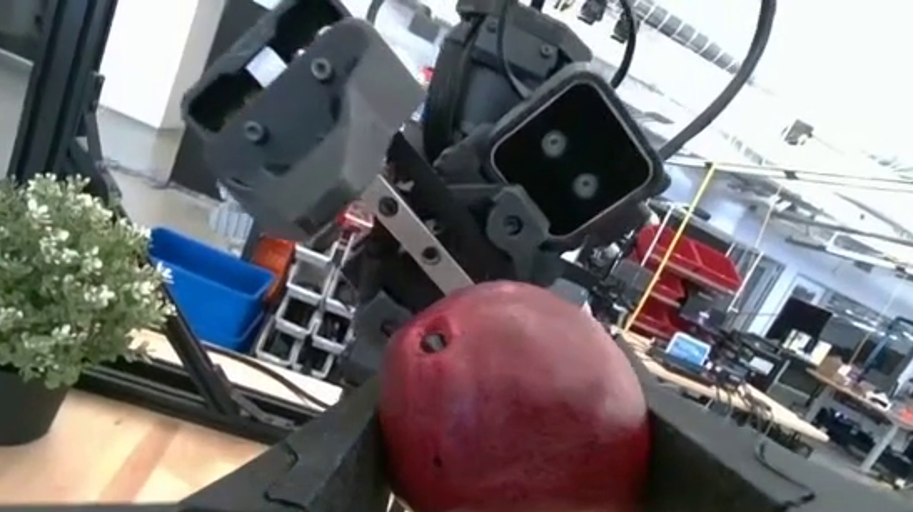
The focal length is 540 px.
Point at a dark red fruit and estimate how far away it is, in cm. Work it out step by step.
Pixel: (516, 409)
Opposite edges: (385, 442), (642, 396)
Size in pixels = √((642 - 385)² + (442 - 396)²) = 261 px
Actual size ≈ 4.1 cm
Depth = focal length × actual size / size in pixels = 540 × 4.1 / 261 = 8.5 cm
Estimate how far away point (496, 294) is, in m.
0.089
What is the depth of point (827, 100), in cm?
438.7
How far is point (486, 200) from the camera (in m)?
0.183
